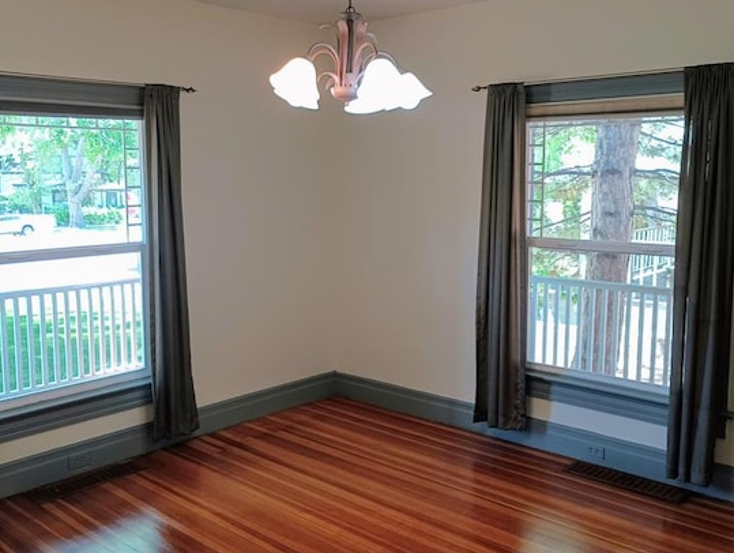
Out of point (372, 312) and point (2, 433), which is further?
point (372, 312)

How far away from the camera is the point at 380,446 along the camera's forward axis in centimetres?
468

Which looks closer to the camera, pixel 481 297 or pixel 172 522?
pixel 172 522

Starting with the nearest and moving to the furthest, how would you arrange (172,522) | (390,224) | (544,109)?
1. (172,522)
2. (544,109)
3. (390,224)

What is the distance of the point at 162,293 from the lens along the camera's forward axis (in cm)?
438

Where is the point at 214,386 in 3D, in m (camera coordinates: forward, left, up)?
(4.91, 1.03, -0.74)

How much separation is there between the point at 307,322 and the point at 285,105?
1607 mm

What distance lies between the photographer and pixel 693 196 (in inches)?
147

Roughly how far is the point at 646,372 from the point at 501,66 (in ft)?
6.64

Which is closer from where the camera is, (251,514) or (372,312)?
(251,514)

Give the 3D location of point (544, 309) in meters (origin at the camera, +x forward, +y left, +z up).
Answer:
(4.64, -1.11, -0.21)

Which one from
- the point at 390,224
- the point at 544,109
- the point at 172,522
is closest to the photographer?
the point at 172,522

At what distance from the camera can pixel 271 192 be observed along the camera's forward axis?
512 cm

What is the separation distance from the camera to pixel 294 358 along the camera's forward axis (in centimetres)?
546

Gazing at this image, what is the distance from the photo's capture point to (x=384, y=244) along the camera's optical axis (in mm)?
5302

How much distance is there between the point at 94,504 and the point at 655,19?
154 inches

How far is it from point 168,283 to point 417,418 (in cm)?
200

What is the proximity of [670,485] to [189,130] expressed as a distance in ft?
11.5

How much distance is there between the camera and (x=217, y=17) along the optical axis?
4633 mm

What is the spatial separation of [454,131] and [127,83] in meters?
2.06

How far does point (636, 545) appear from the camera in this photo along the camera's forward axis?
3465 millimetres

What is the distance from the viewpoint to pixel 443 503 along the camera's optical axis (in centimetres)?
387

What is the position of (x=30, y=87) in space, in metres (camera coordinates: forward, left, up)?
(3.78, 1.77, 0.99)
